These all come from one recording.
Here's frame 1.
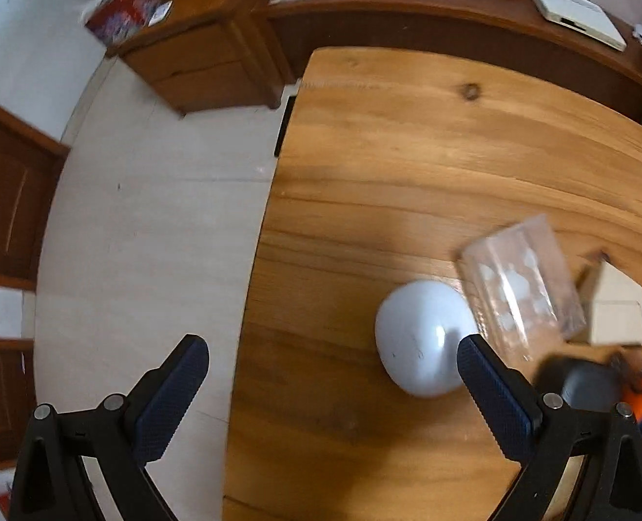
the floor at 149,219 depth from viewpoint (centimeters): 96.9
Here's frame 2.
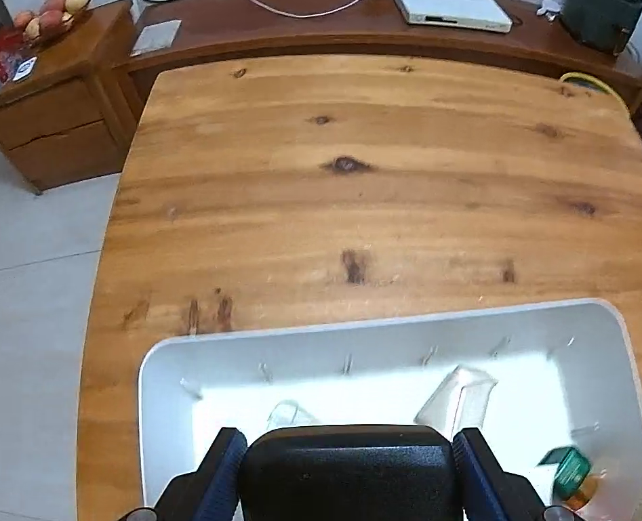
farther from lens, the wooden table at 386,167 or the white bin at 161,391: wooden table
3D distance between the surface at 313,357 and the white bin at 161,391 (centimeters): 9.8
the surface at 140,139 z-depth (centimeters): 41.5
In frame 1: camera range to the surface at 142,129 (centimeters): 107.3
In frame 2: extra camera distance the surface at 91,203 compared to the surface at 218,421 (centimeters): 92.1
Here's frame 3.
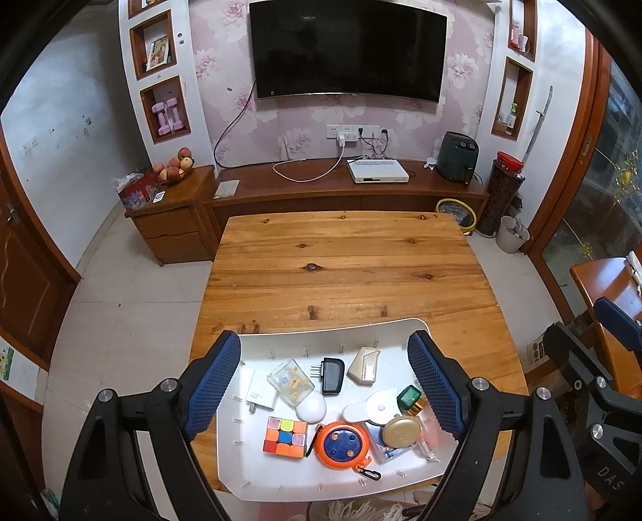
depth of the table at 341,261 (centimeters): 52.9
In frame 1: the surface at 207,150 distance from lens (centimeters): 96.2
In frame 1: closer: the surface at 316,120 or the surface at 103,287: surface at 316,120
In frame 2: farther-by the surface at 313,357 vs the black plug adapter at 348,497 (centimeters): 17.7
